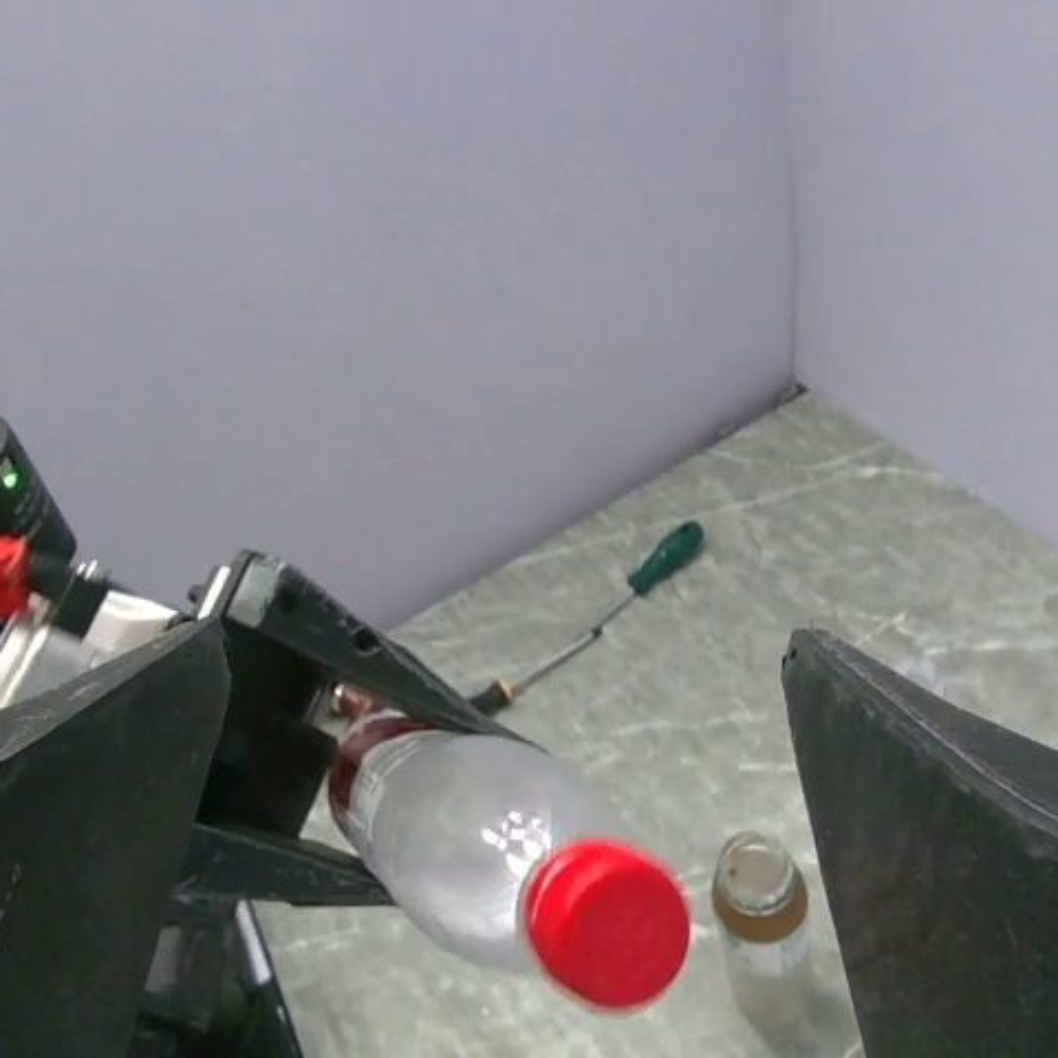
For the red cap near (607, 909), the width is 0.037 metres.
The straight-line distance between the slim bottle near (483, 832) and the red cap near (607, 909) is 0.057 metres.
